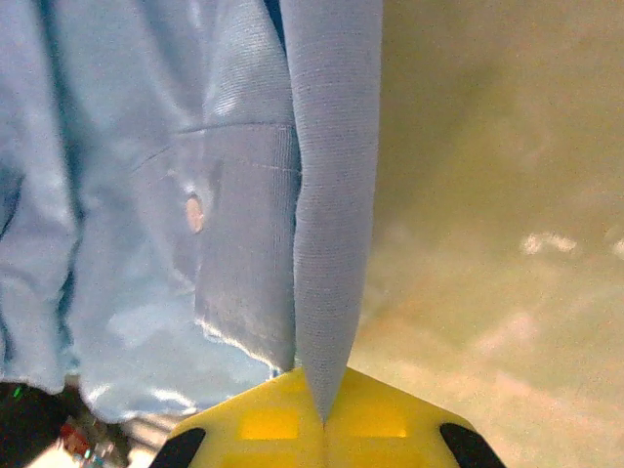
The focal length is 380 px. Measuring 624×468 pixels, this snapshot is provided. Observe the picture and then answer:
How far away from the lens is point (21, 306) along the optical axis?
18.8 centimetres

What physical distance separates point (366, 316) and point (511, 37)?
9.7cm

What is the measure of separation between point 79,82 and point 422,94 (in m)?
0.131

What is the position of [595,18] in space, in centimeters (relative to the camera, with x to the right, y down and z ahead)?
(6.0, -4.6, 8.0)

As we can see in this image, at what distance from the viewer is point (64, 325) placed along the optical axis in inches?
7.60

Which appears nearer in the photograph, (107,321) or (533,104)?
(533,104)

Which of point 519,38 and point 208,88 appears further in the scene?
point 208,88

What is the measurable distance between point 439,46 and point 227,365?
140mm

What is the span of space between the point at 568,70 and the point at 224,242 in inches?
3.96

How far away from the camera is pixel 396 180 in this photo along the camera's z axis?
11.5cm

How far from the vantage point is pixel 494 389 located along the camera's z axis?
0.130 metres

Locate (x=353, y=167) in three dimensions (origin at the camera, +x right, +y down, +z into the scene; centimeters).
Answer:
(0.9, -1.4, 8.0)

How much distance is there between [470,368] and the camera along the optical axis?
131mm

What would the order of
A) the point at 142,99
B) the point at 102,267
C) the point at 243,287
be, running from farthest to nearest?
1. the point at 102,267
2. the point at 142,99
3. the point at 243,287

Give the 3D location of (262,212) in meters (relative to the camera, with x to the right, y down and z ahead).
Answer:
(-0.014, -0.006, 0.105)

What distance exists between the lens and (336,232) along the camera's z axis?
81mm

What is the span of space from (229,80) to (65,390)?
0.323 metres

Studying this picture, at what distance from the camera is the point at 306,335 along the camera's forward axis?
86 millimetres

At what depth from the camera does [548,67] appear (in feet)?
0.285

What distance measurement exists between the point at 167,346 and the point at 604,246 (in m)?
0.165

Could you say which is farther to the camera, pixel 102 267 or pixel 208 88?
pixel 102 267

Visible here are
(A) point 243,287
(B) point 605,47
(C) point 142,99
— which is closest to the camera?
(B) point 605,47

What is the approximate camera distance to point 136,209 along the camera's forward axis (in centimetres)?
16.0
